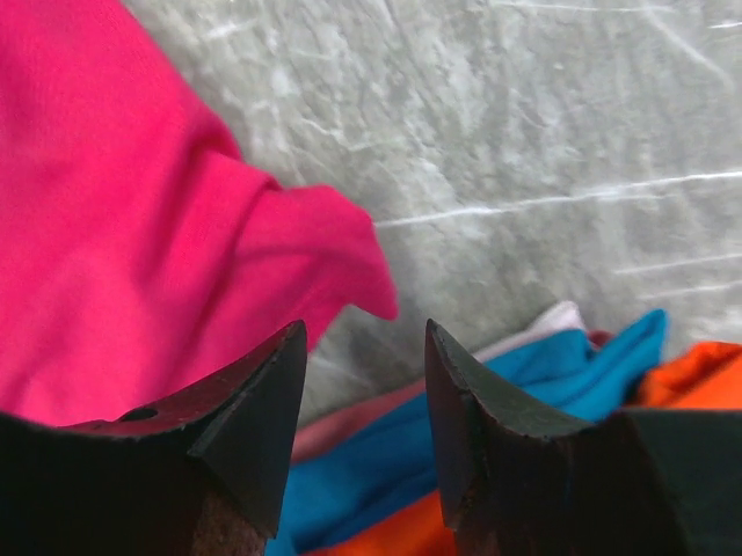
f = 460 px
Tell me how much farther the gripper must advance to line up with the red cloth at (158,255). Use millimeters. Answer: 11 millimeters
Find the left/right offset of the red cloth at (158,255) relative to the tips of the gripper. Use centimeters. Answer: left by 6.2 centimeters
